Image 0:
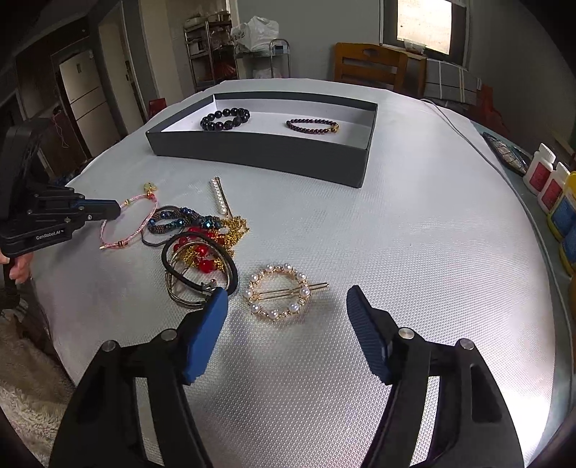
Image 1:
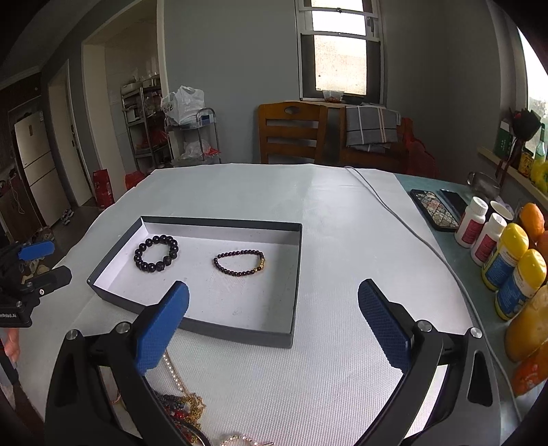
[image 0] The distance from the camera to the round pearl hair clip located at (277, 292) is 13.6 cm.
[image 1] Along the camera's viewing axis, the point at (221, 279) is 27.4 cm out.
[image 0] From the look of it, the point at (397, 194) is 19.2 cm from the camera.
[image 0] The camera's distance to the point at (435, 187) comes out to 19.9 cm.
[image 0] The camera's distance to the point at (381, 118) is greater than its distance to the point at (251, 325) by 20.1 cm.
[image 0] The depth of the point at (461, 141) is 28.7 cm.
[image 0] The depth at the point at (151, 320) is 12.4 cm.
